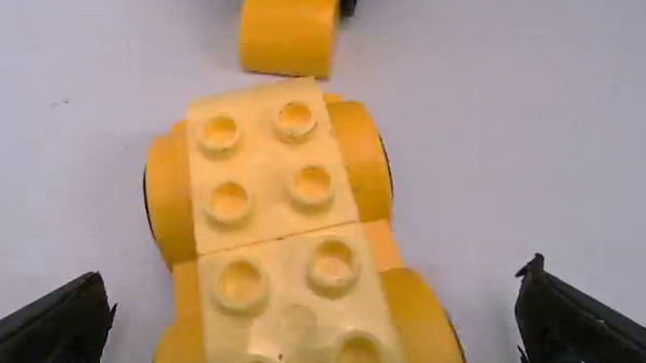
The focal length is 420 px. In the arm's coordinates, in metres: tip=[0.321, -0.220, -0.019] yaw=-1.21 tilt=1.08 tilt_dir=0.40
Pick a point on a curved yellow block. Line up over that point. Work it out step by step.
Curved yellow block: at (356, 131)
Spot straight below the gripper: (313, 293)
Gap right in the image ≈ 0.012 m
Gap up in the image ≈ 0.035 m
Image right, in the arm's axes = (cos(yaw), sin(yaw)) = (cos(-1.21), sin(-1.21)) = (0.353, -0.936)
Image up, in the arm's axes = (-sin(yaw), cos(yaw)) = (0.936, 0.353)
Move = gap right * image right + gap up * image up = 0.012 * (0.353, -0.936) + 0.035 * (0.936, 0.353) = (0.037, 0.001) m
New position = tip + move = (0.321, -0.220) + (0.037, 0.001) = (0.358, -0.219) m
Length of the move = sqrt(0.037^2 + 0.001^2) = 0.037 m
Already lined up (within 0.02 m)? 0.037 >= 0.02, so no
